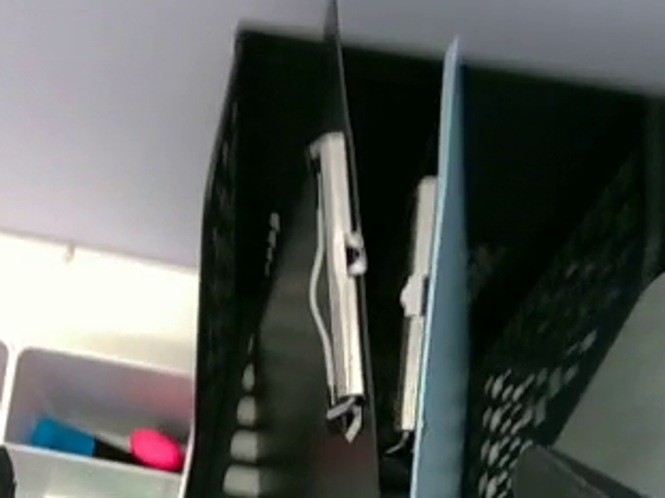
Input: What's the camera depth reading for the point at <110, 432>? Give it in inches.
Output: 18.9
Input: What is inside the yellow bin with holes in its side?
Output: The bin with holes is black, not yellow.
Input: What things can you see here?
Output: I can see a dark bin with holes in its sides, a black clipboard, a light blue clipboard, and a pale container holding a blue item and a pink item.
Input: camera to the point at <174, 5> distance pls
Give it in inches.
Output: 14.7
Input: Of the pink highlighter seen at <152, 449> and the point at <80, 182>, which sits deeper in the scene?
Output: point at <80, 182>
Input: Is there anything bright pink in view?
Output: Yes, there is a bright pink object at the lower left.
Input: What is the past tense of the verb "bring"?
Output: The past tense of "bring" is "brought".
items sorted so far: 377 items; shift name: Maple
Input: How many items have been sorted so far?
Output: 377 items have been sorted so far.
